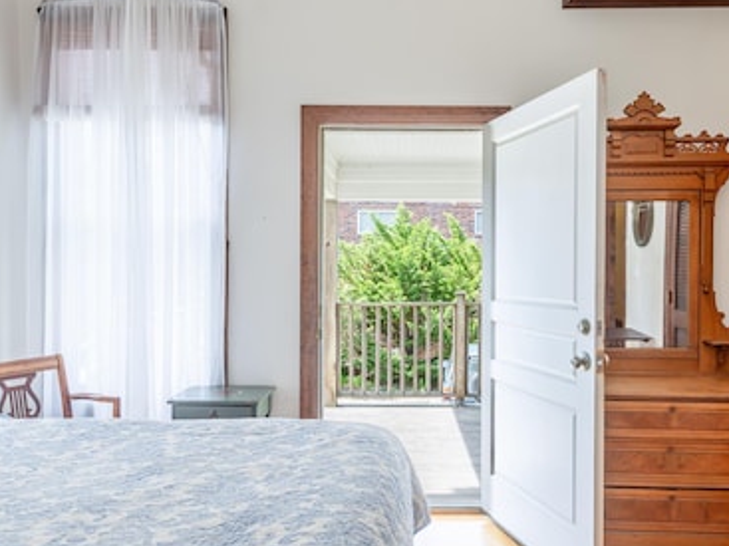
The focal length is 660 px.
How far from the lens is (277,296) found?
3.24 metres

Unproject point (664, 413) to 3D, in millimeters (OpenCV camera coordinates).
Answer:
(1216, 570, 2605)

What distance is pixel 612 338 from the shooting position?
3021mm

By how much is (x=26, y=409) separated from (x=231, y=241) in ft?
3.64

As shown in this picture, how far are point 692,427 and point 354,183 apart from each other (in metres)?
5.57

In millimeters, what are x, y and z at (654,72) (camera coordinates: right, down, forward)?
(1400, -967, 3107)

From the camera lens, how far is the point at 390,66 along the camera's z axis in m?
3.19

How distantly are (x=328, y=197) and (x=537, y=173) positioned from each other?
4.54 metres

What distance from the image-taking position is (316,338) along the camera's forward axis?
3.23 meters

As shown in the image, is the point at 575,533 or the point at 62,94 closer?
the point at 575,533

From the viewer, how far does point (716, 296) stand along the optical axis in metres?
3.06

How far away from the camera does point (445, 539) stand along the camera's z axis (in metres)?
2.94

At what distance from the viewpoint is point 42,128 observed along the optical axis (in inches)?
127

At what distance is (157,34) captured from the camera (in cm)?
314

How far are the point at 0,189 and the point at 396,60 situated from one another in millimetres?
1925

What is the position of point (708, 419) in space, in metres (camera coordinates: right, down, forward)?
(1.39, 0.59, 2.59)

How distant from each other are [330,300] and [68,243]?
3.31 m

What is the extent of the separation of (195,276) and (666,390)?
7.05ft

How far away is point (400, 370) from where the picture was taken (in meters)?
6.20

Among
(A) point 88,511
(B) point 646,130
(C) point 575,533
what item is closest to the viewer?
(A) point 88,511

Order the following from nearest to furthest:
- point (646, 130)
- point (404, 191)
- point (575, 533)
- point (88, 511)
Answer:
point (88, 511)
point (575, 533)
point (646, 130)
point (404, 191)

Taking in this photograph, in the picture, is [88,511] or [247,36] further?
[247,36]

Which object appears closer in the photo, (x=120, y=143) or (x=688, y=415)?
(x=688, y=415)
